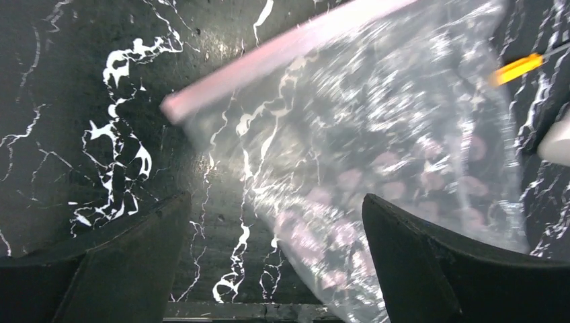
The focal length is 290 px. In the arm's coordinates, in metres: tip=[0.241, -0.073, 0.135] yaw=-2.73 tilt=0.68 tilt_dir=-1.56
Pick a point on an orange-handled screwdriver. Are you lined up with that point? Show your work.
Orange-handled screwdriver: pixel (523, 65)
Spot straight below the gripper: (235, 151)
Error right in the image ~ 0.314 m
Error up in the image ~ 0.081 m
Image right, in the arm's axes = (cos(yaw), sin(yaw)) = (cos(-2.73), sin(-2.73)) = (-0.916, -0.400)
Image up, in the arm's axes = (-sin(yaw), cos(yaw)) = (0.400, -0.916)
Move = error right * image right + error up * image up = 0.314 * (-0.916, -0.400) + 0.081 * (0.400, -0.916) = (-0.255, -0.200) m
Target = tip + move = (0.241, -0.073) + (-0.255, -0.200) = (-0.014, -0.273) m
Length of the move = sqrt((-0.255)**2 + (-0.200)**2) = 0.324 m
Lined up (within 0.02 m)? 0.324 >= 0.02, so no
